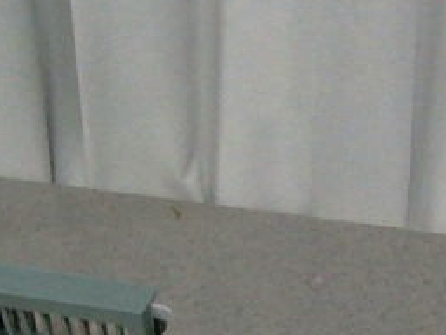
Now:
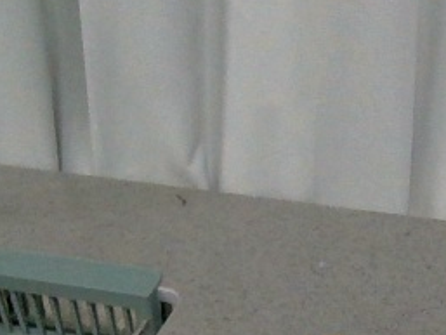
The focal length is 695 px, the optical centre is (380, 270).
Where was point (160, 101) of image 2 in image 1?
[154, 112]
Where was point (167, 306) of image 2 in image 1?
[161, 323]
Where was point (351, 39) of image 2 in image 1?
[348, 50]
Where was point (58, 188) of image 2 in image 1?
[50, 200]
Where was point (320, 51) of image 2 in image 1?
[317, 62]
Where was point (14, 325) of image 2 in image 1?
out of view
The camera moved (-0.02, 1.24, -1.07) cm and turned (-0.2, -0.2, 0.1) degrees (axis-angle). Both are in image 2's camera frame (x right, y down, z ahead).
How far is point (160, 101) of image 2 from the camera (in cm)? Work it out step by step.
Match in image 1: (154, 112)
Lens distortion: small
With the camera's turn undone = (154, 112) rotated by (0.2, 0.2, -0.1) degrees = (156, 110)
Disparity in y = 110 - 101 = 9 px, too small to triangulate
Depth ~ 70.0 cm
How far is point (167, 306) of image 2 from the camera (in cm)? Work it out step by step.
Match in image 1: (161, 323)
Lens distortion: small
With the camera's turn undone = (161, 323) rotated by (0.2, 0.2, -0.1) degrees = (164, 321)
Disparity in y = 321 - 306 = 15 px
Pixels from centre = 321 - 270 = 51 px
Depth = (focal length * move down - pixels from centre * move ahead) / disparity = (695 * 1.24 - 51 * (-1.07)) / 15 = (861.8 - (-54.57)) / 15 = 916.37 / 15 = 61.1 cm
